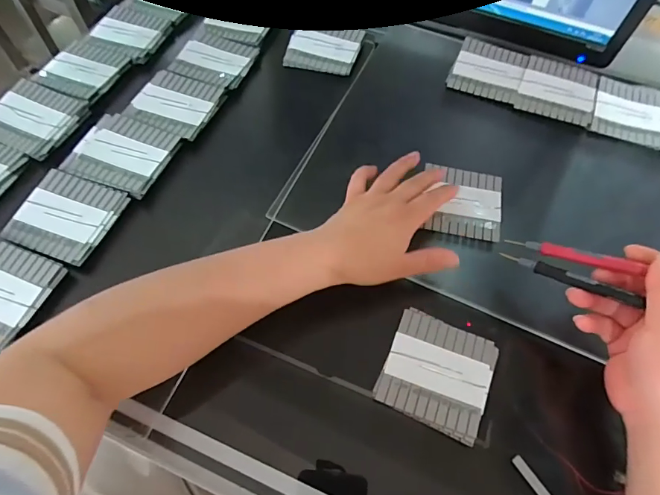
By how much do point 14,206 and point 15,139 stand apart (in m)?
0.077

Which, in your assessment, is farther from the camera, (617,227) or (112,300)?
(617,227)

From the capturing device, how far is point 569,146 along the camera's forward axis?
0.451m

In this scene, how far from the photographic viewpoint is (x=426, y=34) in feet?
1.701

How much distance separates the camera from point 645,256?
0.304 meters

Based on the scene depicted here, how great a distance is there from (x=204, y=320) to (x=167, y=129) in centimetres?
22.3

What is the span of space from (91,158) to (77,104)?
71 millimetres

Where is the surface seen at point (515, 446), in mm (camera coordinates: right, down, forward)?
(370, 397, 839)

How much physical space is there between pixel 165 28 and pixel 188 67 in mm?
82

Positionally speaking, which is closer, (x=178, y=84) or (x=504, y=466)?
(x=178, y=84)

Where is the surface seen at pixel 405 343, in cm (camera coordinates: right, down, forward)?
(6.1, 7.7, 33.8)

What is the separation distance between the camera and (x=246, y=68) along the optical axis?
47.5 cm

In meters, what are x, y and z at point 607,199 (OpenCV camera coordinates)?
(0.293, -0.051, 0.445)

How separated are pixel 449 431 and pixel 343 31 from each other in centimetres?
44.9

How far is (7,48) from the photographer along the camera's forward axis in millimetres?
1131

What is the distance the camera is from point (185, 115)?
431mm

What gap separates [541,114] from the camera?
452 mm

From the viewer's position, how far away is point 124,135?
0.418 metres

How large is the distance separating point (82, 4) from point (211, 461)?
3.280 ft

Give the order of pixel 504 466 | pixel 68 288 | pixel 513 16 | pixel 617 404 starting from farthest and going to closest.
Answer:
pixel 504 466, pixel 513 16, pixel 68 288, pixel 617 404

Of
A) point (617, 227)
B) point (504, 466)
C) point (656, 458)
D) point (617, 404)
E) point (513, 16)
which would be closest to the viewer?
point (656, 458)

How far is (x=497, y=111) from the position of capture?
459 mm

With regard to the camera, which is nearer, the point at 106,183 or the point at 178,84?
the point at 106,183
